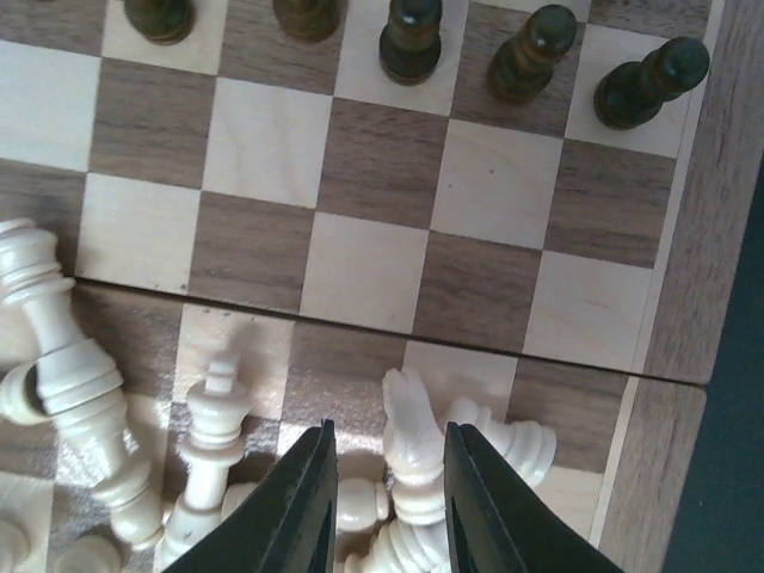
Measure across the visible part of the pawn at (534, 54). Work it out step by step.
Physical size: about 1.1 cm
Edges: (515, 35), (552, 72)
Apparent size = sqrt((552 - 515)^2 + (72 - 35)^2) = 52 px
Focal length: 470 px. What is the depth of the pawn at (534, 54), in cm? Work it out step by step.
Distance from the camera = focal length * physical size / apparent size = 470 * 1.1 / 52 = 9.9 cm
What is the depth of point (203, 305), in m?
0.126
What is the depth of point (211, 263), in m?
0.124
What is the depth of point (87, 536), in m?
0.133
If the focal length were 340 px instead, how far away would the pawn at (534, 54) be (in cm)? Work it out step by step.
Distance from the camera = focal length * physical size / apparent size = 340 * 1.1 / 52 = 7.2 cm
